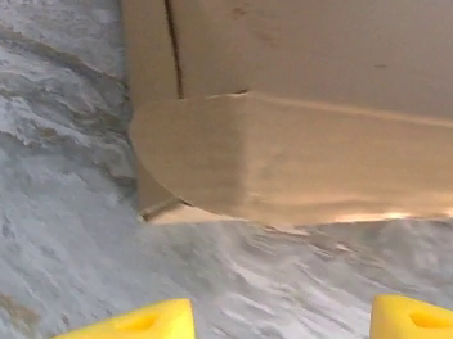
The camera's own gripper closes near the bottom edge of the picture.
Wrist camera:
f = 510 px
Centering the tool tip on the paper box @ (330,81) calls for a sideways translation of 22 millimeters right.
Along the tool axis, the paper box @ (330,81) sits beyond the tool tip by 142 millimeters.
